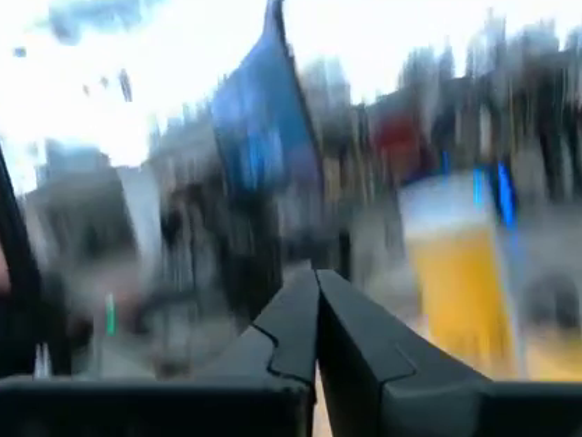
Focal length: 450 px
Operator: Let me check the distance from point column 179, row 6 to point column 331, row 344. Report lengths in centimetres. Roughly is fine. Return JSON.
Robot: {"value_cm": 397}
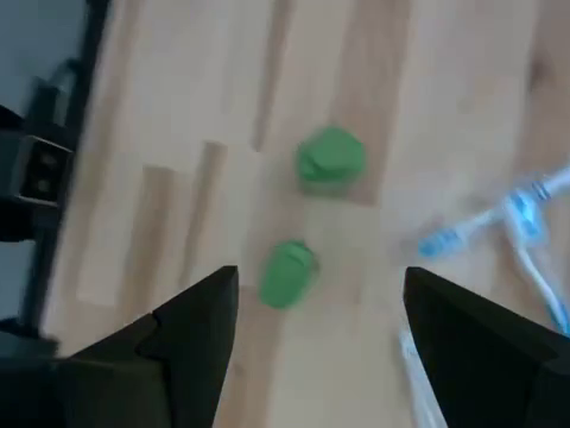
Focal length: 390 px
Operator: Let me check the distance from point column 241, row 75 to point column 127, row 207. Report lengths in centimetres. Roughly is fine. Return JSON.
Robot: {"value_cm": 13}
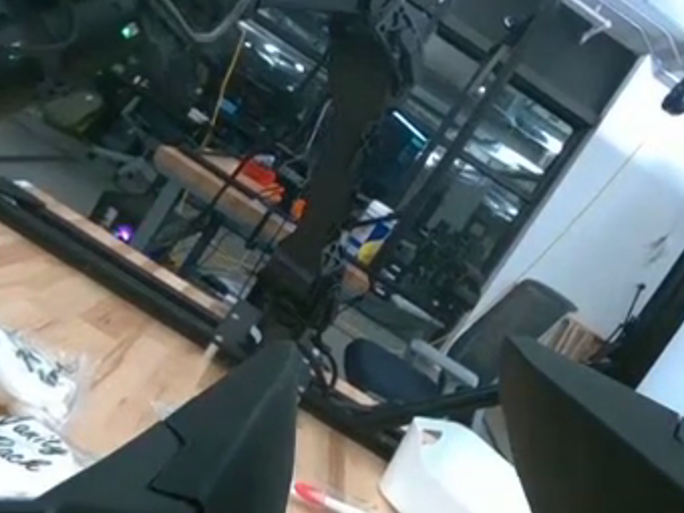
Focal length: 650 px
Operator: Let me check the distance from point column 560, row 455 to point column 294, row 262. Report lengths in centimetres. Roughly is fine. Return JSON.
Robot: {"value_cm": 64}
